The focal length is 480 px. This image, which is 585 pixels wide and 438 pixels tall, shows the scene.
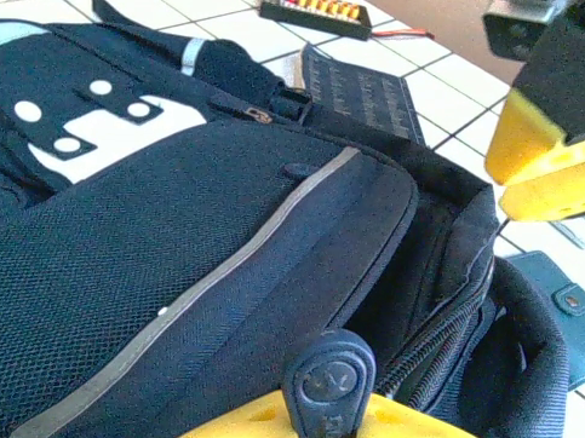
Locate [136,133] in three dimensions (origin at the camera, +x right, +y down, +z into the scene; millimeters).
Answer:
(-98, -53, 306)

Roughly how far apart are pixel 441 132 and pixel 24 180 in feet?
1.310

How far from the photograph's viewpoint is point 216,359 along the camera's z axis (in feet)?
0.551

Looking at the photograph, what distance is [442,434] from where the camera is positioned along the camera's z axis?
72mm

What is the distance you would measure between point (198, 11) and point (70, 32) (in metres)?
0.247

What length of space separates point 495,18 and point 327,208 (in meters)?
0.145

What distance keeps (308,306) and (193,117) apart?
0.618 feet

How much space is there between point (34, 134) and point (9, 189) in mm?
41

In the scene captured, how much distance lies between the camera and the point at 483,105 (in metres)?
0.579

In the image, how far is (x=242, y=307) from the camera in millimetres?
188

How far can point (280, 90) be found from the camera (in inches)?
14.07

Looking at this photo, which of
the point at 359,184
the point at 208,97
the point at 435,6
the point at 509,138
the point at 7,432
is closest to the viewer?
the point at 7,432

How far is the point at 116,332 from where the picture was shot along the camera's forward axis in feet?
0.553

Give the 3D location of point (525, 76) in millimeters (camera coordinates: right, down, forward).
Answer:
(96, -59, 198)

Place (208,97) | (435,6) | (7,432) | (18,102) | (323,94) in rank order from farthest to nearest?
(435,6) → (323,94) → (208,97) → (18,102) → (7,432)

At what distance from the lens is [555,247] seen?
41.7cm

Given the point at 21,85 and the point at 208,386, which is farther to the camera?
the point at 21,85

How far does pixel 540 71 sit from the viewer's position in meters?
0.195

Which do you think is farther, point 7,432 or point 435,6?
point 435,6

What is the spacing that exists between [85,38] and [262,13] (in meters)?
0.291

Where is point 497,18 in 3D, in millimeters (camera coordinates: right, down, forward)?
(112, -109, 263)

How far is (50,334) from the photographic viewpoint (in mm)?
161

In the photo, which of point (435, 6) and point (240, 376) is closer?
point (240, 376)
